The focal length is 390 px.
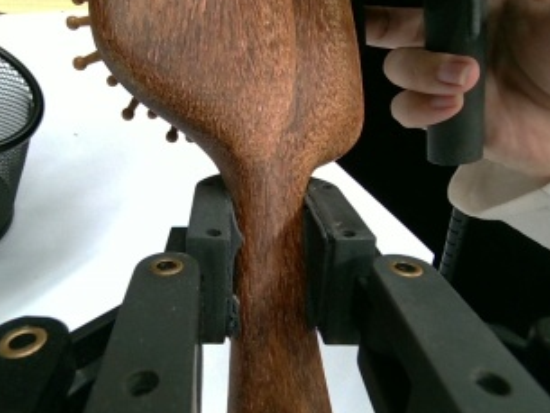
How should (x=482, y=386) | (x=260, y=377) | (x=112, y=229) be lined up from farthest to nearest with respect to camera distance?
(x=112, y=229) > (x=260, y=377) > (x=482, y=386)

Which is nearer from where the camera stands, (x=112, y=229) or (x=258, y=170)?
(x=258, y=170)

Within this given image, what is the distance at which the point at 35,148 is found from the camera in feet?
0.931

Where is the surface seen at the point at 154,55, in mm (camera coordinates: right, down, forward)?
(-25, -31, 79)

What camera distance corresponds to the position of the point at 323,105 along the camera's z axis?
0.295 feet

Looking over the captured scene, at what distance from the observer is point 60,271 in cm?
24.1

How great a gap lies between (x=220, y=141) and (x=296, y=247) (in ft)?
0.095

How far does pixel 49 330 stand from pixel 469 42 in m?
0.188

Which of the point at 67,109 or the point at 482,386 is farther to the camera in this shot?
the point at 67,109

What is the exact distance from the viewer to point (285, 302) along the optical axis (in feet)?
0.278

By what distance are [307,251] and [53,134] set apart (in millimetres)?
293

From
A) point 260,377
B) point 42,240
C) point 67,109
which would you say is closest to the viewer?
point 260,377

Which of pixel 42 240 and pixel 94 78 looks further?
pixel 94 78

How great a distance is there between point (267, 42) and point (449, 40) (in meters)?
0.125

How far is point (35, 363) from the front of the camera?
5.0 cm

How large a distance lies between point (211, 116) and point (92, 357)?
52mm

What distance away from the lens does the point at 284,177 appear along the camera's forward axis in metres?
0.084

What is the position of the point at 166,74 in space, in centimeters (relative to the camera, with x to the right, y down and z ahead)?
(-2.3, -2.8, 8.1)

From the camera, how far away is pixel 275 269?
86 mm

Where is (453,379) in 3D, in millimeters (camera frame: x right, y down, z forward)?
(22, 22, 51)

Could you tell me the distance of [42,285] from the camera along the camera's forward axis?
0.230 meters

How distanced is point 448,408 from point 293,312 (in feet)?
0.130

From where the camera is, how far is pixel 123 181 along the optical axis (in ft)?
1.036
